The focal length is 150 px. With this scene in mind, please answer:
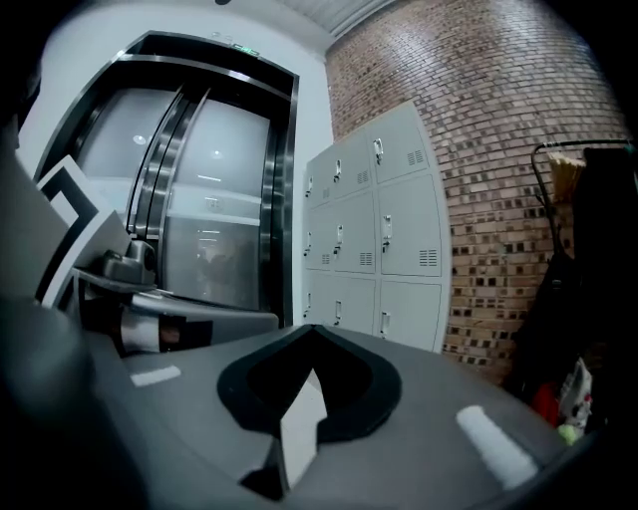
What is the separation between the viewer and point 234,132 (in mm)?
1000

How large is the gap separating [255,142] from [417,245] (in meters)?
1.488

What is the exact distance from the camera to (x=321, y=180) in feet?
3.344

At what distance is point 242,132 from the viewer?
104.6cm

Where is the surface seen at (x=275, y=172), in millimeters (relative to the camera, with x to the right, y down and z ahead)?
(-378, -703, 1210)

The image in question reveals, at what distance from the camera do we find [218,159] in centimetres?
93.6

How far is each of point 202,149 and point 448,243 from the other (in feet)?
5.260

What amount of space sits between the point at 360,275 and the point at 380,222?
0.281m

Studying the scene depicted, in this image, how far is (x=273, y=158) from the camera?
4.055 ft

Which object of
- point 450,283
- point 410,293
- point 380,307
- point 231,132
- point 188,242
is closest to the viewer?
point 450,283

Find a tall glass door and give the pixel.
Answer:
[209, 219]

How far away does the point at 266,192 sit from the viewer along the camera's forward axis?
119.2 cm

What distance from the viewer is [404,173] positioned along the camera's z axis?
0.584 m

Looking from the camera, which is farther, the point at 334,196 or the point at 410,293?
the point at 334,196

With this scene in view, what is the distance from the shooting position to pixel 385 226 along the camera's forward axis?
65.9 centimetres

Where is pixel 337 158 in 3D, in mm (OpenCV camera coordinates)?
(126, -624, 905)

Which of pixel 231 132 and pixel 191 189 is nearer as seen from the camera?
pixel 191 189

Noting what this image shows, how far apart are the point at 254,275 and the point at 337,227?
71.6cm
